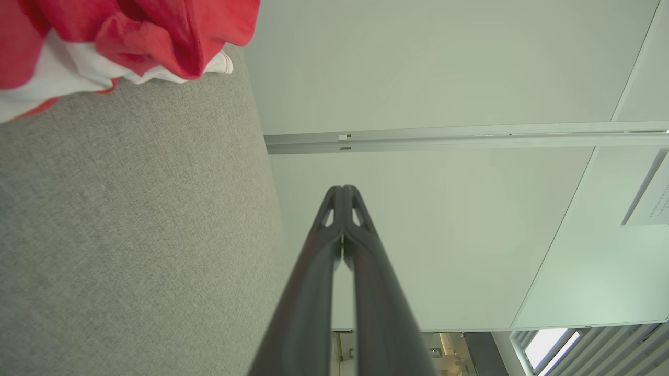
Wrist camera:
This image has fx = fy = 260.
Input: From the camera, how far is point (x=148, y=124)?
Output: 0.172 meters
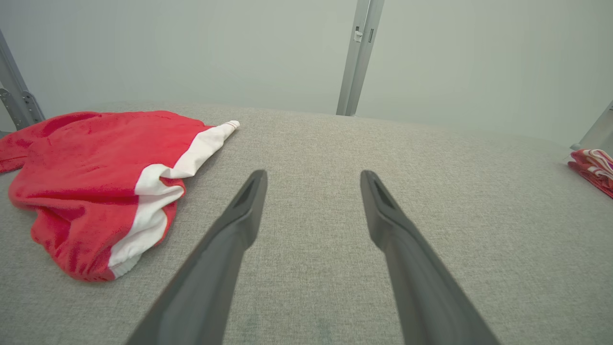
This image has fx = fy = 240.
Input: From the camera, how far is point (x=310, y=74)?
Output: 0.685 meters
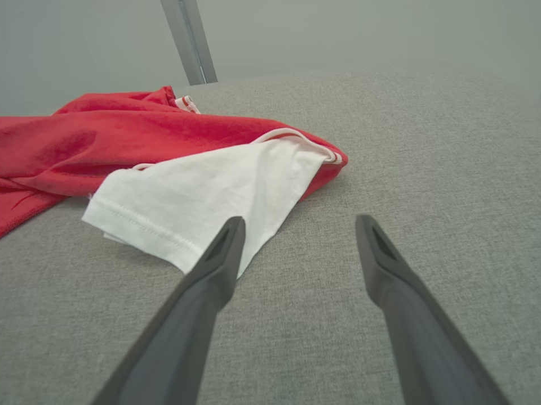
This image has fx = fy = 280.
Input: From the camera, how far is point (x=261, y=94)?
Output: 0.344 meters
